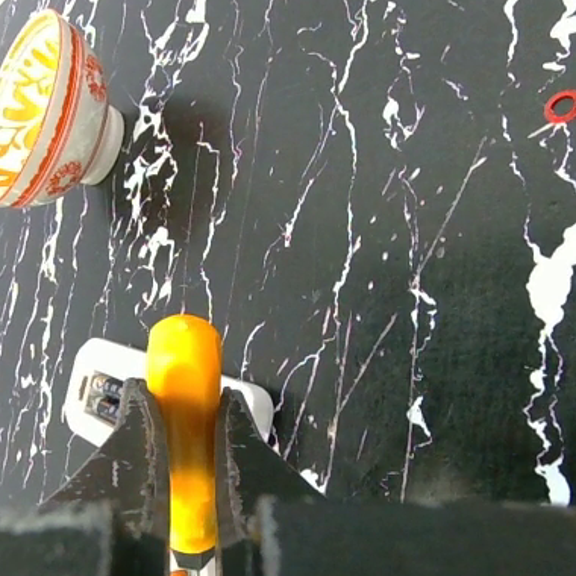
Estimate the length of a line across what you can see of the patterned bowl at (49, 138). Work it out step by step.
Physical size ≈ 9.5 cm
Opposite edges: (31, 205), (79, 32)
Apparent size = √((79 - 31)² + (205 - 32)²) = 180 px
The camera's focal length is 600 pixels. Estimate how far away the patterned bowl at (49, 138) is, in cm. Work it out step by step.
Distance = focal length · physical size / apparent size = 600 · 9.5 / 180 = 31.7 cm
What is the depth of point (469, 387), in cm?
16.4
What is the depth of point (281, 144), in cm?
24.4
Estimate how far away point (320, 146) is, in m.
0.227
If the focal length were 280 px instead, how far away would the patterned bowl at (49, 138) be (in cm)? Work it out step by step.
Distance = focal length · physical size / apparent size = 280 · 9.5 / 180 = 14.8 cm
